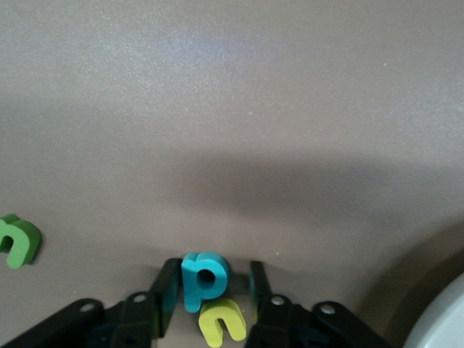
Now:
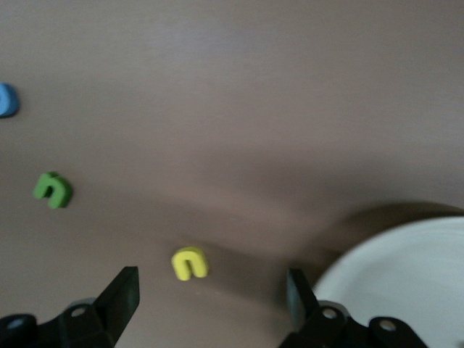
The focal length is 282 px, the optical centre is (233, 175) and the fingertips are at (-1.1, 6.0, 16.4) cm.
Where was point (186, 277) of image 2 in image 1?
[220, 343]
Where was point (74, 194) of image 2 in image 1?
[42, 244]
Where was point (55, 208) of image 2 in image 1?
[18, 267]
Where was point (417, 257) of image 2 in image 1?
out of view
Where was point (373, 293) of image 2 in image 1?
out of view
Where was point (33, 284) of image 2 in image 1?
out of view
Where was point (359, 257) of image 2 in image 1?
out of view
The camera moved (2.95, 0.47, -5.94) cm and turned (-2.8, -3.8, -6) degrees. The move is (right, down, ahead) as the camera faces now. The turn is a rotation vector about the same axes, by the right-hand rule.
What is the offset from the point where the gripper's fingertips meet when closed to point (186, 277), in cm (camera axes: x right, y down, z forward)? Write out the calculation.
In image 1: (220, 343)
Lens distortion: small
Corrected for the turn = (220, 343) rotated by (2.8, 3.8, 6) degrees = (223, 323)
Disparity in y = 323 − 277 = 46 px
Pixels from centre = 323 − 175 = 148 px
Depth = (focal length × move down − pixels from centre × move ahead) ÷ disparity = (282 × 0.47 − 148 × (-5.94)) ÷ 46 = (132.54 − (-879.12)) ÷ 46 = 1011.66 ÷ 46 = 22.0 cm
Right of the camera = (x − centre x) × depth ÷ focal length = (186 − 233) × 22.0 ÷ 282 = -3.7 cm
Down from the camera = (y − centre y) × depth ÷ focal length = (277 − 175) × 22.0 ÷ 282 = 8.0 cm
From the fingertips = (right, down, depth) − fingertips = (-3.7, 8.0, 22.0) − (-1.1, 6.0, 16.4) = (-2.6, 2.0, 5.6) cm
Between the fingers? no
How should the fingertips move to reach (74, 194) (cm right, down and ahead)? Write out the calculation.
In image 1: (42, 244)
Lens distortion: small
Corrected for the turn = (42, 244) rotated by (2.8, 3.8, 6) degrees = (65, 209)
Disparity in y = 209 − 194 = 15 px
Pixels from centre = 209 − 175 = 34 px
Depth = (focal length × move down − pixels from centre × move ahead) ÷ disparity = (282 × 0.47 − 34 × (-5.94)) ÷ 15 = (132.54 − (-201.96)) ÷ 15 = 334.5 ÷ 15 = 22.3 cm
Right of the camera ≈ -12.8 cm
Down from the camera ≈ 1.6 cm
From the fingertips = (right, down, depth) − fingertips = (-12.8, 1.6, 22.3) − (-1.1, 6.0, 16.4) = (-11.7, -4.4, 5.9) cm
Between the fingers? no
